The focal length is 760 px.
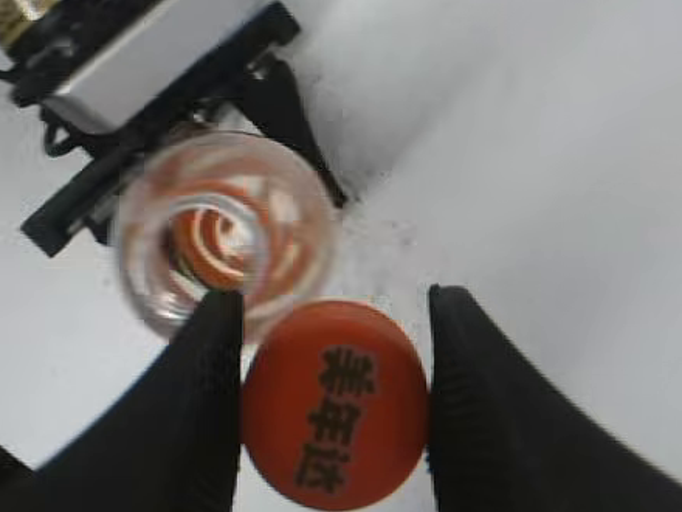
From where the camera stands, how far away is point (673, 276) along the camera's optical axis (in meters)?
0.388

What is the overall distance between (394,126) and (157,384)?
30.4 centimetres

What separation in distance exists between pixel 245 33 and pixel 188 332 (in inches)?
9.49

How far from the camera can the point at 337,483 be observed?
0.361 ft

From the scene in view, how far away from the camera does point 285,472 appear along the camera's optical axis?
11.0 cm

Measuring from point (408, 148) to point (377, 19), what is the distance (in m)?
0.067

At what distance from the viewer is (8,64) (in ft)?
1.235

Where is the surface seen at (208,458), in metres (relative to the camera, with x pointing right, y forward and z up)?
(-0.015, 0.091, -0.023)

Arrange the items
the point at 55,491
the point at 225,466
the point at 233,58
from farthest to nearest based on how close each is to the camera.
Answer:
1. the point at 233,58
2. the point at 225,466
3. the point at 55,491

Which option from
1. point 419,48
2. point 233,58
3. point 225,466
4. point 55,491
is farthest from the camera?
point 419,48

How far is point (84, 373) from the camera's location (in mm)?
390

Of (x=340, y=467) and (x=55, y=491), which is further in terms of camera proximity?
(x=340, y=467)

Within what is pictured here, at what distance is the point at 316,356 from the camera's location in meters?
0.108

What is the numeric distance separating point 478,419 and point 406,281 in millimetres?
303

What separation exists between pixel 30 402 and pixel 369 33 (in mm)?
251

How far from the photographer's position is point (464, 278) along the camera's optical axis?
38.8 cm

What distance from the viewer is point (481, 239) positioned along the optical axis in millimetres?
386

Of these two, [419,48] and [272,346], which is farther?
[419,48]

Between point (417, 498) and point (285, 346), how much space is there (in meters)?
0.312

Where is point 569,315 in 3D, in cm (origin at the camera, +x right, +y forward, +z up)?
(11.6, 39.0, -3.0)

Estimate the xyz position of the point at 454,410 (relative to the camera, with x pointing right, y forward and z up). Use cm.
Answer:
(1.4, 9.7, -1.9)

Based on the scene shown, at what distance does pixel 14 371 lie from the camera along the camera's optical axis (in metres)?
0.390

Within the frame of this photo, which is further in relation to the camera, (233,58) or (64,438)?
(64,438)
